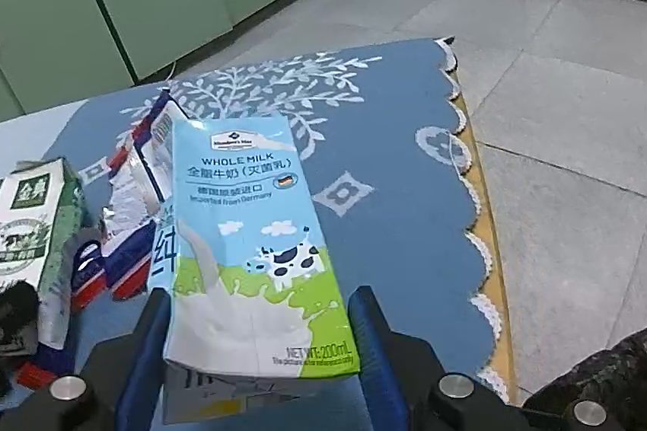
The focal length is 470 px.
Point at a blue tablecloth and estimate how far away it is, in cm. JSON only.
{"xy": [381, 132], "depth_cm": 26.2}
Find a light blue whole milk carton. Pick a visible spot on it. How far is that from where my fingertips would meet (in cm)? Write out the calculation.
Where the fingertips would meet: at (265, 306), depth ≈ 12.9 cm
Light blue whole milk carton: at (252, 253), depth ≈ 13.5 cm
Forward = object depth − fingertip depth = 13.5 − 12.9 = 0.6 cm
Right of the fingertips ≈ -0.4 cm
Down from the fingertips ≈ -1.4 cm
Straight-line distance = √(forward² + right² + down²) = √(0.6² + (-0.4)² + (-1.4)²) = 1.6 cm
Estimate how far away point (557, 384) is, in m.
0.307
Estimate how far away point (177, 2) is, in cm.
173.1
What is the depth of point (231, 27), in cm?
191.4
